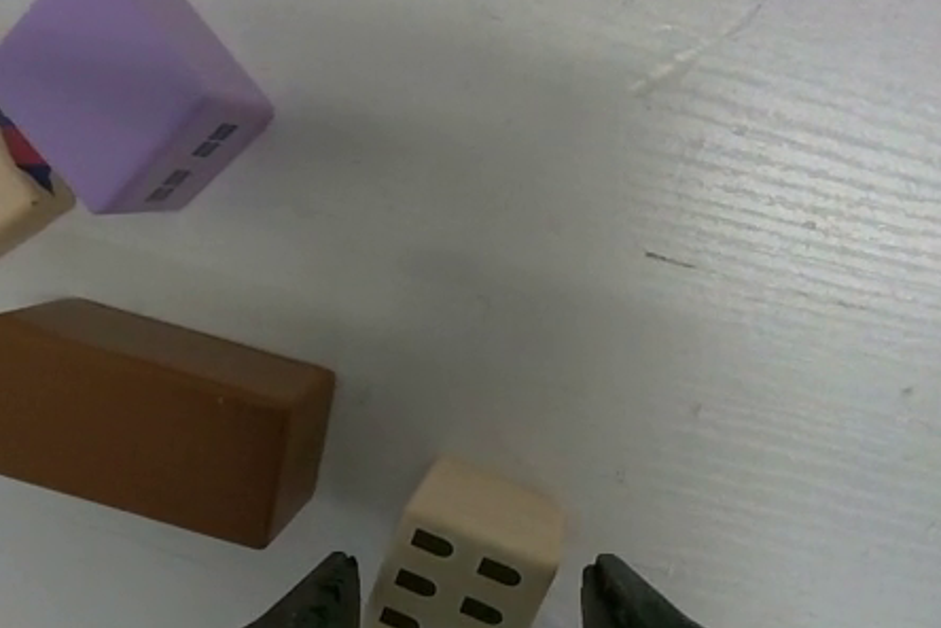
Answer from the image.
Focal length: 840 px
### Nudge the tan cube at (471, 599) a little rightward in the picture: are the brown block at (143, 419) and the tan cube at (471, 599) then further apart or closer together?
further apart

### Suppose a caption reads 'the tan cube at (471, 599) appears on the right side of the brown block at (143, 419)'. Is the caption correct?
yes

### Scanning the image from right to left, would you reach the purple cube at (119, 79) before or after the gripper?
after

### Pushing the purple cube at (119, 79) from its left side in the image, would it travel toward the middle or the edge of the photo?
the middle

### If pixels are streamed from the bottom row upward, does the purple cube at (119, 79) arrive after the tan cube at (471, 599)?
yes

